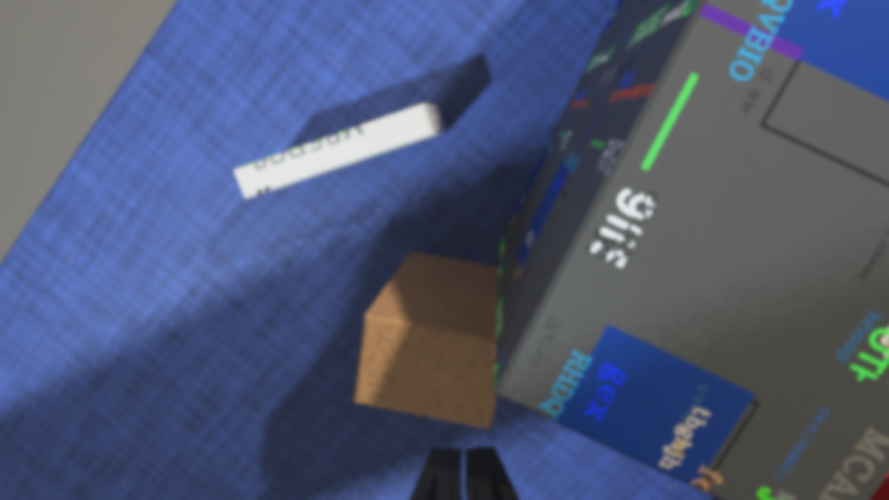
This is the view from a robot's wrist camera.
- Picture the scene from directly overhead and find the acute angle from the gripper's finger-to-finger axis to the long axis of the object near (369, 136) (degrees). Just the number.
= 17
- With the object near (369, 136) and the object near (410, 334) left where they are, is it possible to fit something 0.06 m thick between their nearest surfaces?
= no
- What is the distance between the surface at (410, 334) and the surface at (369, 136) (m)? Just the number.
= 0.07
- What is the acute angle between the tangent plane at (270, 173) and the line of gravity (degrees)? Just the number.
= 90
